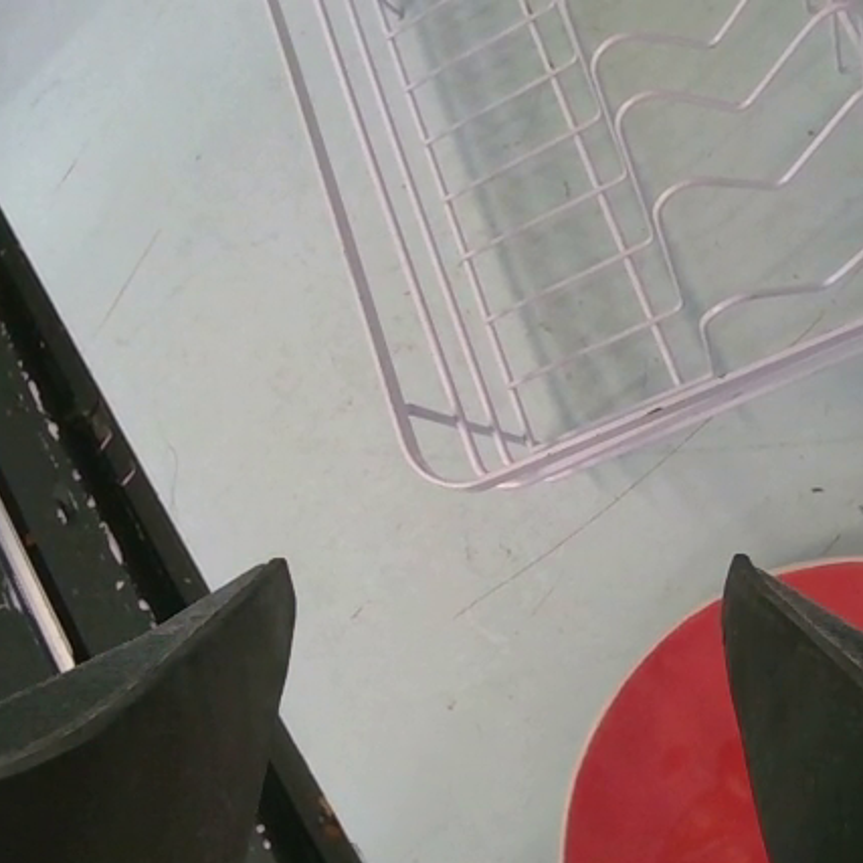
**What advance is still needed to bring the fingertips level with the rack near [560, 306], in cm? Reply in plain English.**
Along the tool axis, the rack near [560, 306] sits beyond the tool tip by 21.4 centimetres.

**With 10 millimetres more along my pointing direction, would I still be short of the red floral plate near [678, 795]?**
yes

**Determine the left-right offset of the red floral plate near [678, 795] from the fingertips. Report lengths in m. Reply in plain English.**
The left-right offset of the red floral plate near [678, 795] with respect to the end effector is 0.061 metres to the right.

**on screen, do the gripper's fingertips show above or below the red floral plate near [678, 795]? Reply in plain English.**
In the image, the gripper's fingertips are above the red floral plate near [678, 795].

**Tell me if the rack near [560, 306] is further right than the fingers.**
yes

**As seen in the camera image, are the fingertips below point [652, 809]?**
No.

